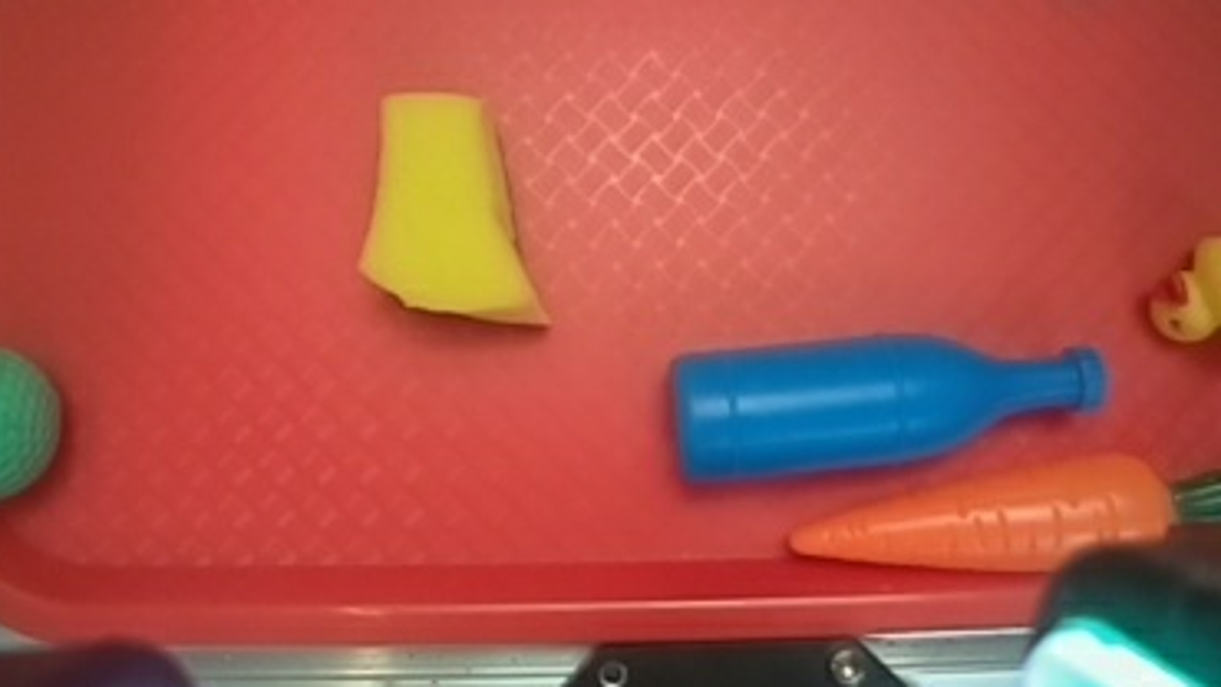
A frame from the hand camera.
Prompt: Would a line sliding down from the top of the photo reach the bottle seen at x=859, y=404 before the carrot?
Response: yes

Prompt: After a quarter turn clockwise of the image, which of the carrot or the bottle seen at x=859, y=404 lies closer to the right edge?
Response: the bottle

